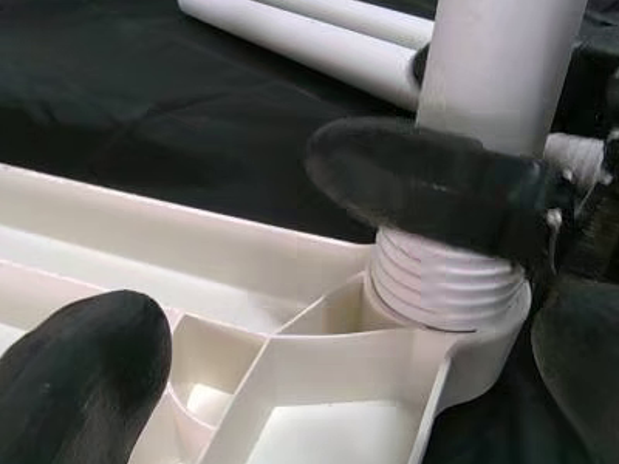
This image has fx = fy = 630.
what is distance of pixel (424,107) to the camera approx. 18.5 centimeters
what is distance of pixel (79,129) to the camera approx. 38.1 centimeters
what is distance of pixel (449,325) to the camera approx. 18.6 centimeters
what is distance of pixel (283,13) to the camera approx. 44.6 centimeters
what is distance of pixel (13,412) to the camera approx. 6.2 centimeters
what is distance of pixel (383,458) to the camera approx. 17.7 centimeters
